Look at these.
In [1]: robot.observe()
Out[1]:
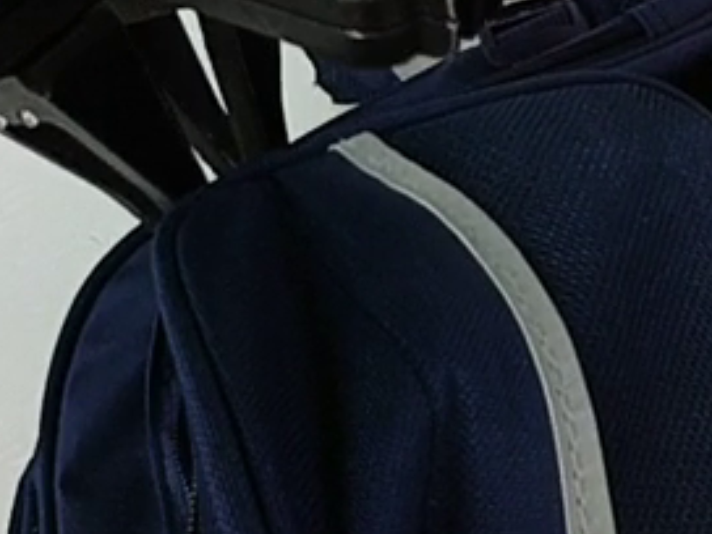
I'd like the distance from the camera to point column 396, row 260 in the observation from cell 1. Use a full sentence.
Point column 396, row 260 in the observation from cell 1 lies at roughly 0.161 m from the camera.
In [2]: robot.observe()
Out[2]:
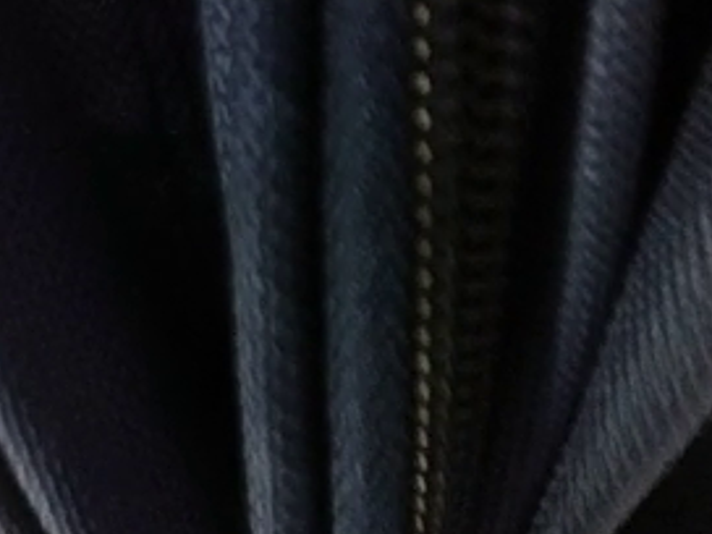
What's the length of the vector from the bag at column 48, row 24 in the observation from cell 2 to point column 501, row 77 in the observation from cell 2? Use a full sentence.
Measured point to point, the bag at column 48, row 24 in the observation from cell 2 and point column 501, row 77 in the observation from cell 2 are 0.032 m apart.
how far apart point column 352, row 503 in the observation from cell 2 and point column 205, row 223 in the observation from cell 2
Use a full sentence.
Taking depth into account, point column 352, row 503 in the observation from cell 2 and point column 205, row 223 in the observation from cell 2 are 0.022 m apart.
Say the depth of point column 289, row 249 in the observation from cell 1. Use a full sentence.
The distance between the camera and point column 289, row 249 in the observation from cell 1 comes out to 0.154 m.
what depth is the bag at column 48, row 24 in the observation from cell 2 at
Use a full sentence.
Along the camera's viewing axis, the bag at column 48, row 24 in the observation from cell 2 is 0.061 m out.
